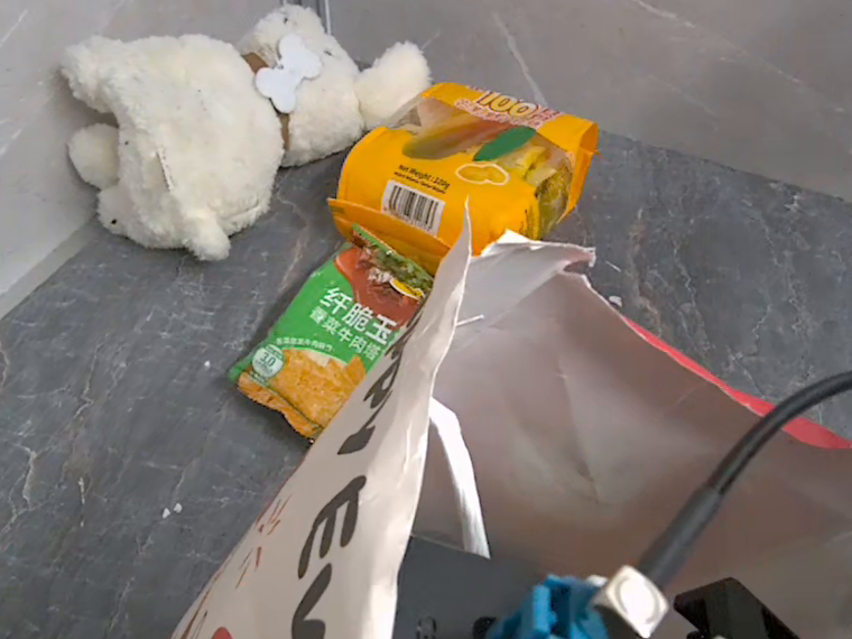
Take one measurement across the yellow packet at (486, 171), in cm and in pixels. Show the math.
Actual size ≈ 15.8 cm
Edges: (368, 133), (577, 201)
Apparent size = sqrt((577 - 368)^2 + (201 - 133)^2) = 220 px
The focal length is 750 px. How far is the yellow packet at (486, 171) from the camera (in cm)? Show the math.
Depth = focal length * actual size / apparent size = 750 * 15.8 / 220 = 53.9 cm
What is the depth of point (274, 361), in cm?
47.7
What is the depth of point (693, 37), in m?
0.627
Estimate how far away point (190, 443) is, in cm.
47.5
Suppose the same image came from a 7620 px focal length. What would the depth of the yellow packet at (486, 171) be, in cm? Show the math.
Depth = focal length * actual size / apparent size = 7620 * 15.8 / 220 = 547.3 cm
